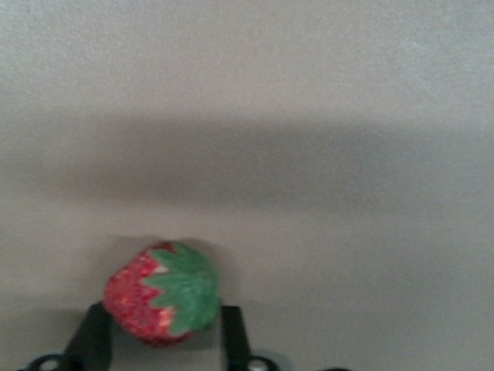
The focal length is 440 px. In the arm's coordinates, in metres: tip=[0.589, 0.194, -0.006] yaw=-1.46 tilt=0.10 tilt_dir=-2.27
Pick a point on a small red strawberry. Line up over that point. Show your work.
Small red strawberry: at (161, 296)
Where the gripper would land: (168, 330)
Gap right in the image: about -0.002 m
Gap up in the image: about 0.025 m
Image right, in the arm's axes = (cos(yaw), sin(yaw)) = (cos(-1.46), sin(-1.46)) = (0.111, -0.994)
Image up, in the arm's axes = (-sin(yaw), cos(yaw)) = (0.994, 0.111)
Move = gap right * image right + gap up * image up = -0.002 * (0.111, -0.994) + 0.025 * (0.994, 0.111) = (0.025, 0.005) m
Goal = tip + move = (0.589, 0.194) + (0.025, 0.005) = (0.614, 0.199) m
Distance to move = sqrt(0.025^2 + 0.005^2) = 0.025 m
Lined up to begin with (within 0.02 m)? 0.025 >= 0.02, so no
